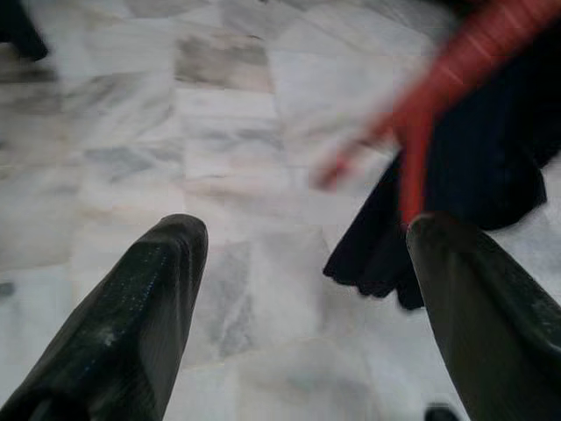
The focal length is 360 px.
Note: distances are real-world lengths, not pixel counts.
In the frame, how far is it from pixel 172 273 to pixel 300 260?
77.5cm

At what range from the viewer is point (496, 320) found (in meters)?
0.062

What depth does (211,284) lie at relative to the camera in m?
0.792

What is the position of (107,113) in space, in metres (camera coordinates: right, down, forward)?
(-0.519, -0.281, 1.019)

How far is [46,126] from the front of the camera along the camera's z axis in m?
0.980

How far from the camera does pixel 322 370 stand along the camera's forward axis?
724mm

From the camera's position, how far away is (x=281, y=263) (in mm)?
828

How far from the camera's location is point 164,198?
0.884 meters

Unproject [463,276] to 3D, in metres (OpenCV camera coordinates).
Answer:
(0.036, 0.013, 0.072)

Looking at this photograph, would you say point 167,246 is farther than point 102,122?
No

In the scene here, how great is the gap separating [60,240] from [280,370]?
590 mm

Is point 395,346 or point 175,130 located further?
point 175,130

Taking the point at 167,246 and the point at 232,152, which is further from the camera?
the point at 232,152

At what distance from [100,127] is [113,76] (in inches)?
8.79

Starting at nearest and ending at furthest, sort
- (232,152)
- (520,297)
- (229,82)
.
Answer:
1. (520,297)
2. (232,152)
3. (229,82)

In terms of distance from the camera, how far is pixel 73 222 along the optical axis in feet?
2.774

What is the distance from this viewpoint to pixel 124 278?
63mm

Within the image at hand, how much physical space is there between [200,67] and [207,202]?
0.526m

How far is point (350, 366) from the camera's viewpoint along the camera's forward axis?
731 millimetres

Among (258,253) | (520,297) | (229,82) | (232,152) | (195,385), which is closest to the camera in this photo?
(520,297)

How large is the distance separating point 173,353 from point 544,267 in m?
1.063

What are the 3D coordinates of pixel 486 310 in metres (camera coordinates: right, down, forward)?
(0.036, 0.018, 0.064)

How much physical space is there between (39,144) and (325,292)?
851 millimetres
